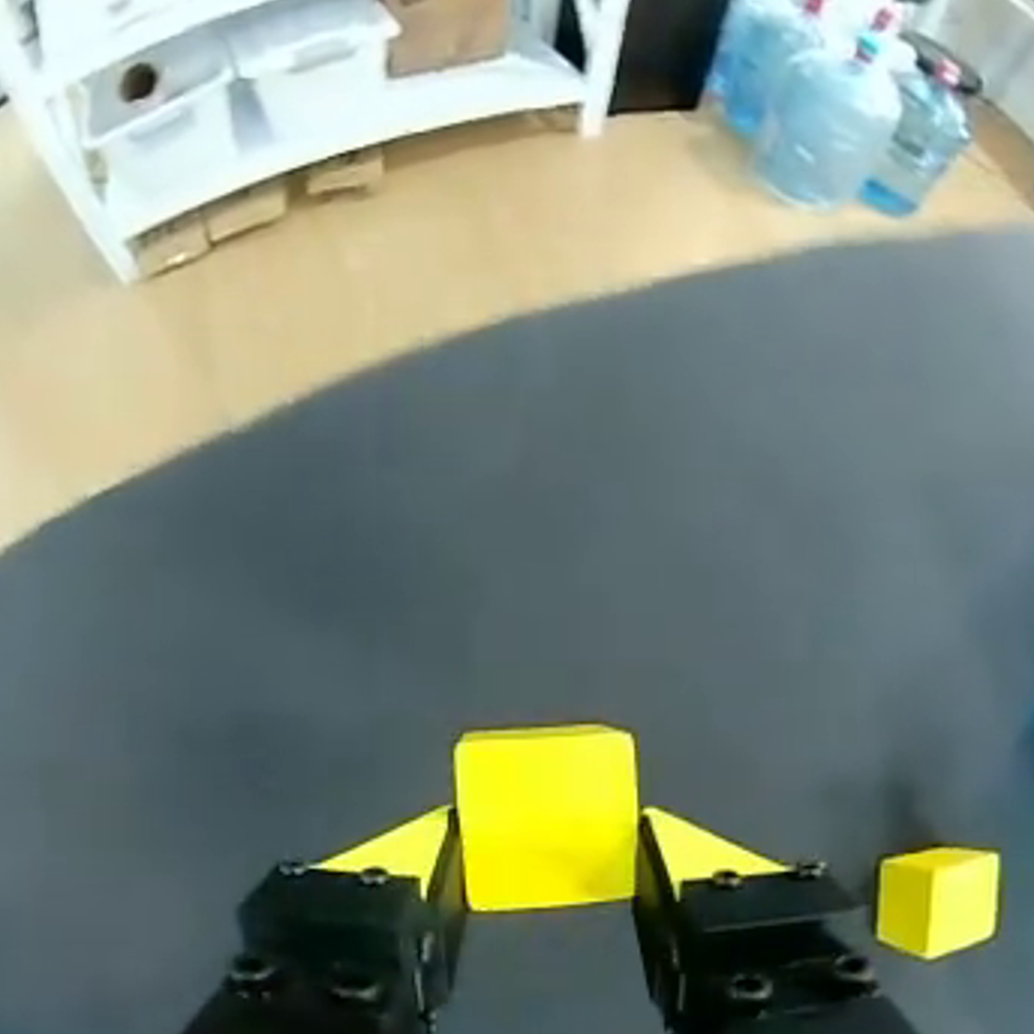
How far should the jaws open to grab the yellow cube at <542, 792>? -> 3.2 centimeters.
